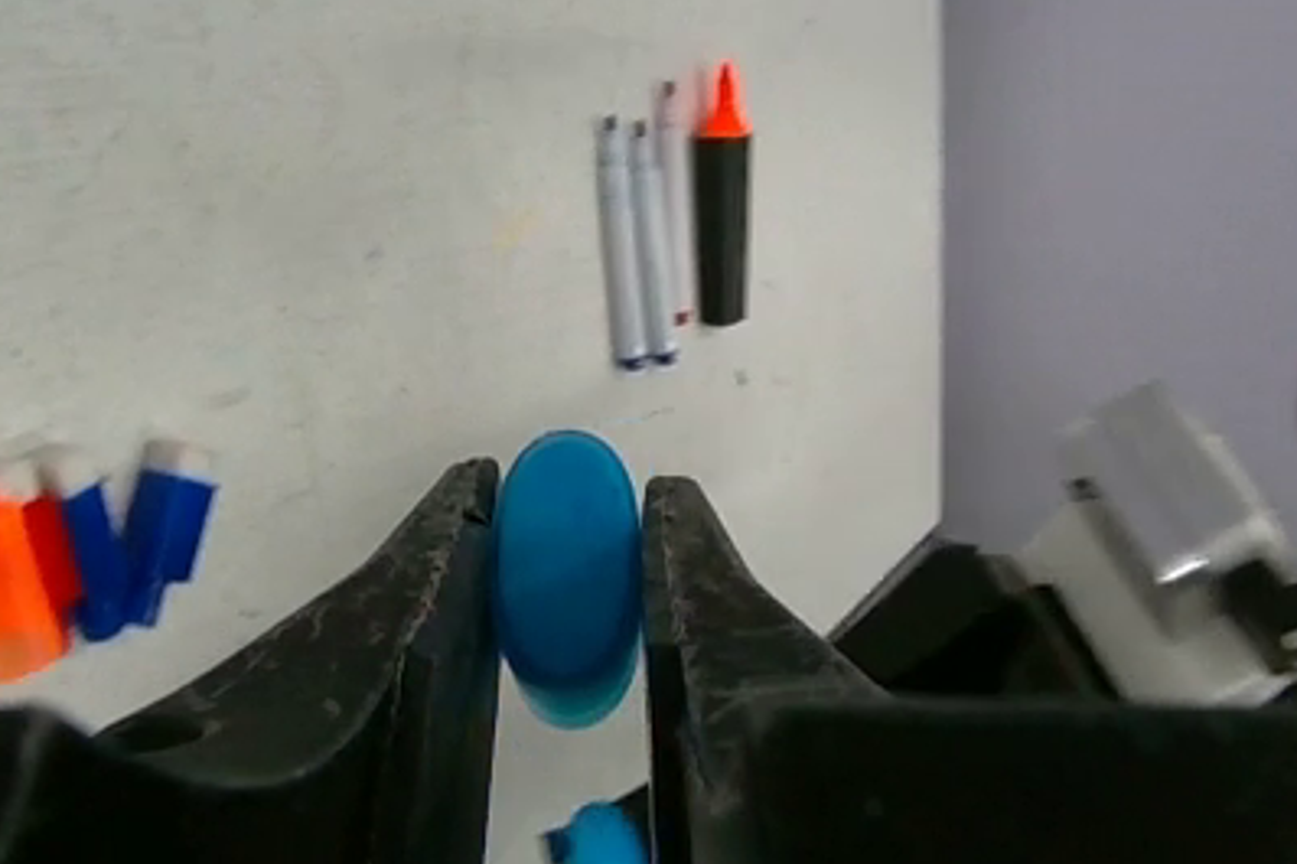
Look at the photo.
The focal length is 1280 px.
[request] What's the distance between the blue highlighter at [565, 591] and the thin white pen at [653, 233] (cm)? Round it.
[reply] around 34 cm
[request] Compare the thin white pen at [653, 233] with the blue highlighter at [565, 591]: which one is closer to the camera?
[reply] the blue highlighter
